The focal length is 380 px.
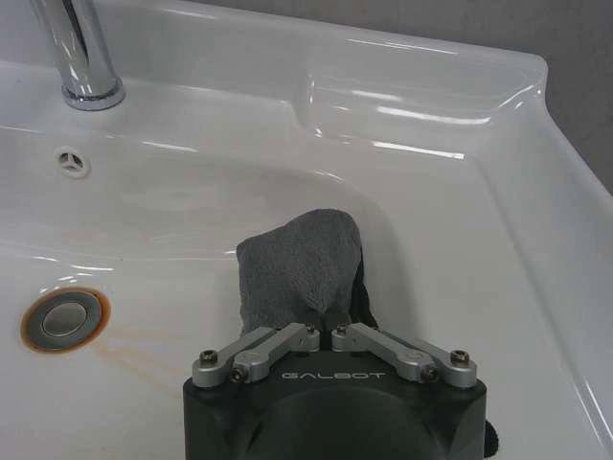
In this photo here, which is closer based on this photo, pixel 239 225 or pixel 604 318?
pixel 604 318

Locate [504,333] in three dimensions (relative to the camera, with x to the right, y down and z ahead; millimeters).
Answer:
(119, 59, 217)

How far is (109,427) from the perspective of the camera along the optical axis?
26.6cm

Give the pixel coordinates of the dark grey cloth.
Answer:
(302,269)

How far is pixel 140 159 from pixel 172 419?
205 millimetres

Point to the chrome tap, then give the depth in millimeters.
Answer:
[78,53], 293 millimeters

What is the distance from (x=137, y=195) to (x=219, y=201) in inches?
2.82

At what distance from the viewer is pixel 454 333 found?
21.4cm

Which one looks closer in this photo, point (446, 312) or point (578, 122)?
point (446, 312)

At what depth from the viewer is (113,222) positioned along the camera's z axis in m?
0.334

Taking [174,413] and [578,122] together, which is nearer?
[174,413]

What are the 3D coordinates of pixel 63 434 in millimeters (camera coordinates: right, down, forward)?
(-167, 142, 260)

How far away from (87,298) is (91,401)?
92mm

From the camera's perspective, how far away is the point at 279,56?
13.18 inches

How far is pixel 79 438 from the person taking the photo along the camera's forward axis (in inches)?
10.21

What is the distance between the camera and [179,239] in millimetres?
343

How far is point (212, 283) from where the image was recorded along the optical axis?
0.342 metres

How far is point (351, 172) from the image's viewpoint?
12.03 inches

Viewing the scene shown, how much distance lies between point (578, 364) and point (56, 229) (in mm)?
402
